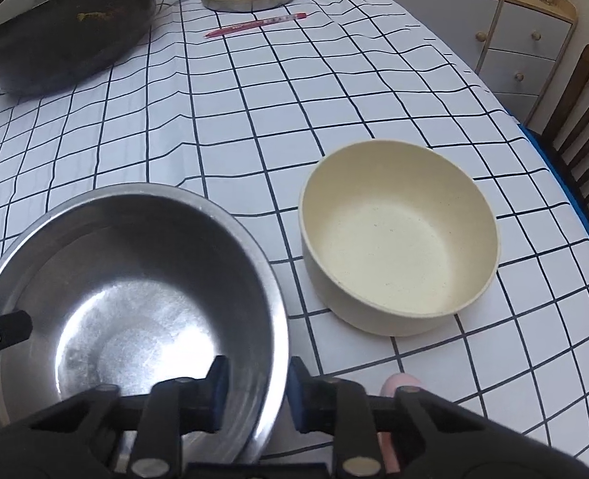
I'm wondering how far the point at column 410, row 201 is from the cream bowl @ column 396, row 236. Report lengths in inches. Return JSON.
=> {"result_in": 1.0}
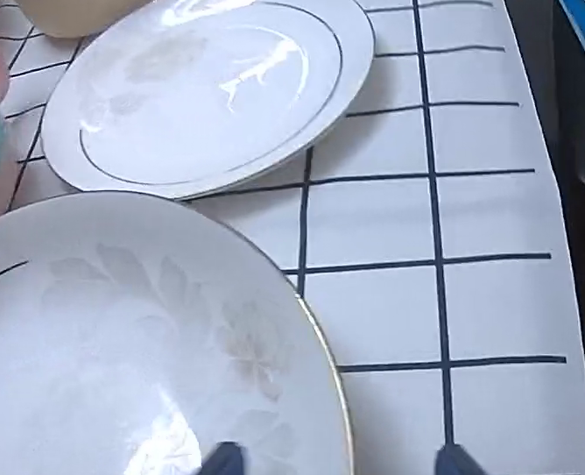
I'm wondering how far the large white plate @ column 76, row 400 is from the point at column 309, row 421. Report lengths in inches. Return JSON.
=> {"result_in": 3.6}
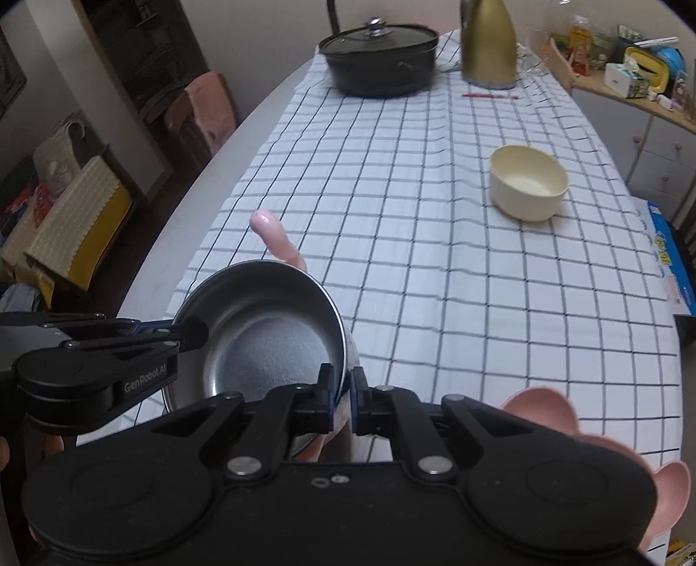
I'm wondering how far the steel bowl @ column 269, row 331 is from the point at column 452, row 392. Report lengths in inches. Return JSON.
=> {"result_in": 7.3}
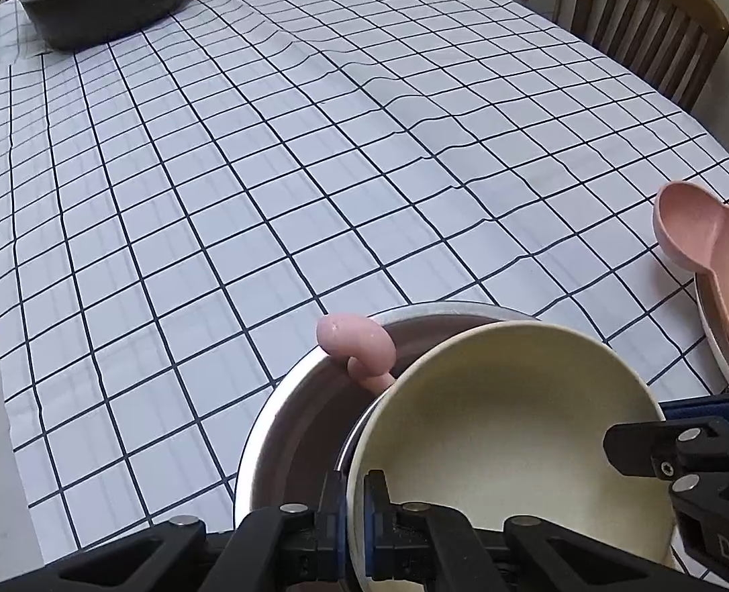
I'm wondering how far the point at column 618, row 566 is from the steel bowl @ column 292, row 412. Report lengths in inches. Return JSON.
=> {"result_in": 6.0}
